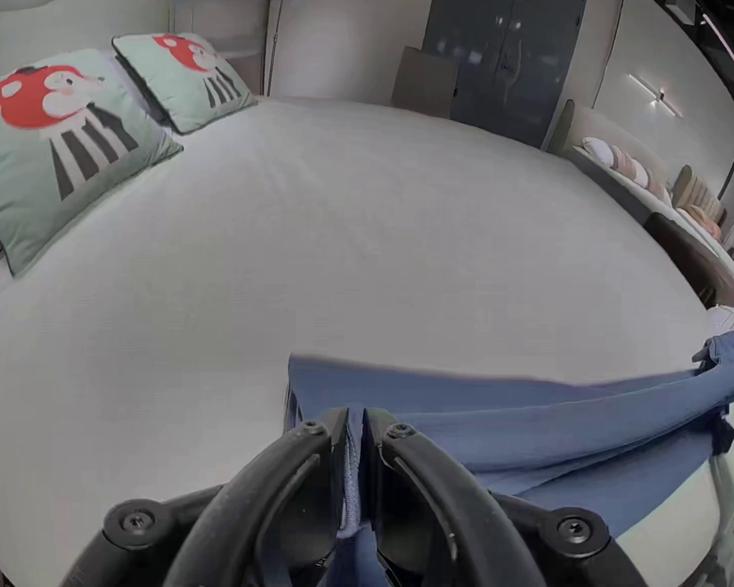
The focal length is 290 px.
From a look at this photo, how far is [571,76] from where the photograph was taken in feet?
5.99

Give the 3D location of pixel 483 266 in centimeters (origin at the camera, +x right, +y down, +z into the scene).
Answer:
(14.1, -3.2, 33.1)

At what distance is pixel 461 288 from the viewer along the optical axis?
0.30m

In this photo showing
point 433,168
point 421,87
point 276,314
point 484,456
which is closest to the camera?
point 484,456

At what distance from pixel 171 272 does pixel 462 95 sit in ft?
9.39

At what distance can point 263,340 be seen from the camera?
0.718 ft

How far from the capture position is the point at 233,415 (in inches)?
6.87

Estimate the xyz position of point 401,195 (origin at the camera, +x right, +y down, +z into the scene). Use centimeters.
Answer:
(5.3, -15.3, 43.2)

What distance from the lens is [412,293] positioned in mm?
281

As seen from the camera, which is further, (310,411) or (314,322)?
(314,322)

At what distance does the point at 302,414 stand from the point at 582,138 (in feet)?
10.84

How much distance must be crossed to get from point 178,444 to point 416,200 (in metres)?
0.42

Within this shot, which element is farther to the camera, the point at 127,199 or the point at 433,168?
the point at 433,168

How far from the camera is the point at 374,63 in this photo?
1975 millimetres

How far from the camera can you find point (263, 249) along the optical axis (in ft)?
0.97

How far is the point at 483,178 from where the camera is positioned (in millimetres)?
571

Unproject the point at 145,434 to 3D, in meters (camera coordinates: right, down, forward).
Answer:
(-0.157, 0.101, 0.149)

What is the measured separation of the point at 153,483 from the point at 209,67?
39.14 inches

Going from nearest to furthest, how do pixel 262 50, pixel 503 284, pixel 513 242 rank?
pixel 503 284, pixel 513 242, pixel 262 50

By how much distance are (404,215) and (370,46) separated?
2.47 m

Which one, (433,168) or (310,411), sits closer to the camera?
(310,411)

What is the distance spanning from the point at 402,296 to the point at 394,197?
207 millimetres

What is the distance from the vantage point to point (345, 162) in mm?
499
